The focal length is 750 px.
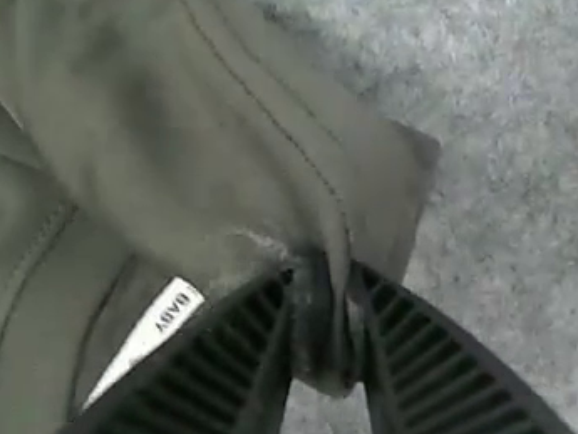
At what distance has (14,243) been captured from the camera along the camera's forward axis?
0.194m

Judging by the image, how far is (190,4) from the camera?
0.182 metres

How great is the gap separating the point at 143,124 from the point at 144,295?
44mm

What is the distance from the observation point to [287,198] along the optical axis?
168mm

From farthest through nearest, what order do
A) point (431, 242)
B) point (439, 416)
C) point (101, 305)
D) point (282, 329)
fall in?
point (431, 242), point (101, 305), point (282, 329), point (439, 416)

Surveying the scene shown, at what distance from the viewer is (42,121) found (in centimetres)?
17.9

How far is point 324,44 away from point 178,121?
55 mm

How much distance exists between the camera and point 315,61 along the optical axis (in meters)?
0.211

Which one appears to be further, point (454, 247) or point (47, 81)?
point (454, 247)

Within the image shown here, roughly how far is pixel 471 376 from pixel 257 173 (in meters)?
0.082

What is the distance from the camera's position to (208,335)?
0.110 metres

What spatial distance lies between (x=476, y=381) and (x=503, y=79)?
146mm

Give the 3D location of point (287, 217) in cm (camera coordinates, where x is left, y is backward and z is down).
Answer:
(0.0, -16.7, 0.0)

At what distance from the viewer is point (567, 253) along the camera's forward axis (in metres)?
0.246

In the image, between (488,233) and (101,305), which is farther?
(488,233)

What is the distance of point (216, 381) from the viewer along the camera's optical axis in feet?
0.336

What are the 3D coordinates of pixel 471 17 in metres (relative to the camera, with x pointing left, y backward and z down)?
(-0.054, -0.218, -0.060)

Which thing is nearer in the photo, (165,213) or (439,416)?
(439,416)

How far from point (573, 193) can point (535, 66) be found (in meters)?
0.046

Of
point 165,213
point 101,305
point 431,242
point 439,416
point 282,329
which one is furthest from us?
point 431,242

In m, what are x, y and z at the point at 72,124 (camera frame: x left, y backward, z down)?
(0.048, -0.178, -0.021)

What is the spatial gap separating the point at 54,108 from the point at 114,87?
1.4 centimetres

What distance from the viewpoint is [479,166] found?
0.231 m
